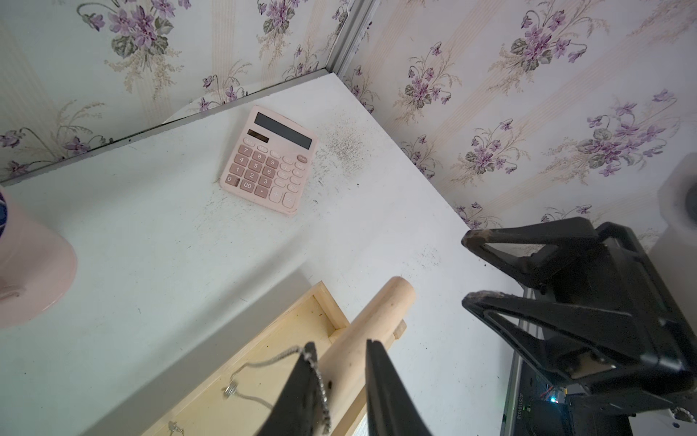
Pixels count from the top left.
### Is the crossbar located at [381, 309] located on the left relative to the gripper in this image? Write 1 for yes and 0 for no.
0

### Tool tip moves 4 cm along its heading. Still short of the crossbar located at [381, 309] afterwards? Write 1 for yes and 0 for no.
0

